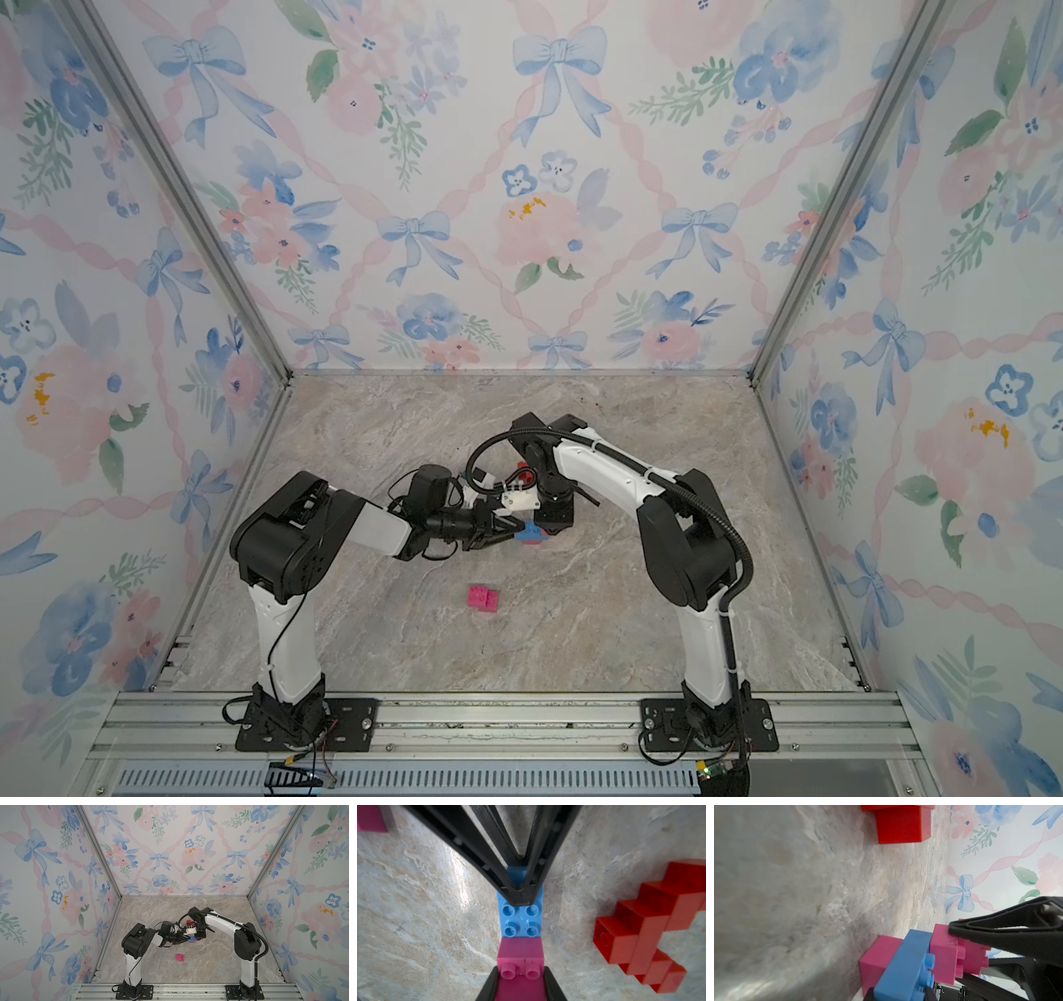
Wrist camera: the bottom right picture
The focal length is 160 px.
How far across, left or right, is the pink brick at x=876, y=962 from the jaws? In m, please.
left by 0.014 m

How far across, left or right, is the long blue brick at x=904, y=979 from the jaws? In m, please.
right by 0.002 m

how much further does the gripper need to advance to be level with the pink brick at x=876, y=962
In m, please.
~0.011 m

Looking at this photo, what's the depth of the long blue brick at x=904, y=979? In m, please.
~0.085 m

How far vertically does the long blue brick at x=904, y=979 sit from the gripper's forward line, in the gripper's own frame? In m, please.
up by 0.015 m

